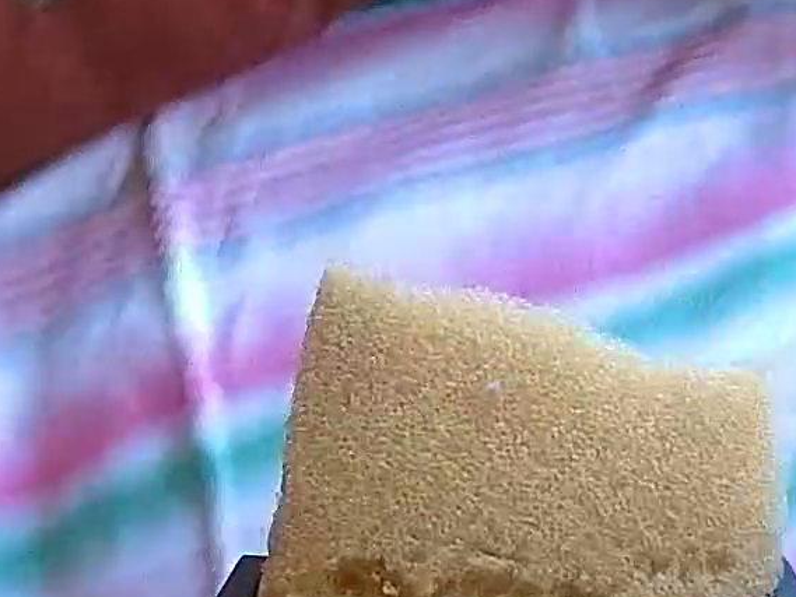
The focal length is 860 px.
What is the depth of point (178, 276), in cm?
17.7
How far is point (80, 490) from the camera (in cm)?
15.5
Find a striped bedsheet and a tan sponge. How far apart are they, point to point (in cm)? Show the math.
Striped bedsheet: at (670, 148), depth ≈ 19.8 cm
Tan sponge: at (516, 484), depth ≈ 9.1 cm
Offset in the image plane ≈ 7.1 cm
Depth offset = 19.8 - 9.1 = 10.7 cm
Total distance = √(offset in the image plane² + depth offset²) = √(7.1² + 10.7²) = 12.8 cm
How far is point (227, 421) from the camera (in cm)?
15.8
